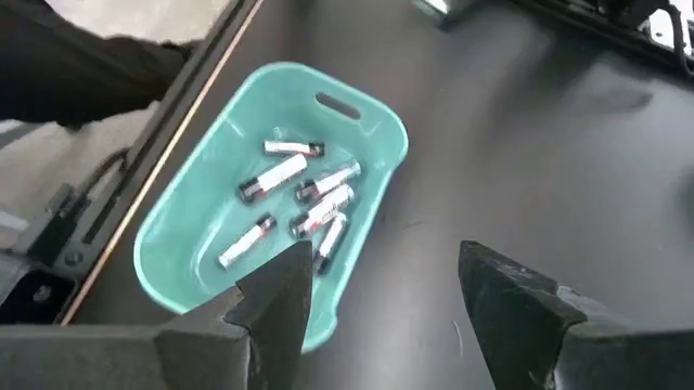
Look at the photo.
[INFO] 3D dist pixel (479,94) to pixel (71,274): 33.3cm
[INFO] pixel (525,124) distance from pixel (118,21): 139.5cm
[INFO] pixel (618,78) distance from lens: 37.6cm
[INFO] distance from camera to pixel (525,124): 32.3cm
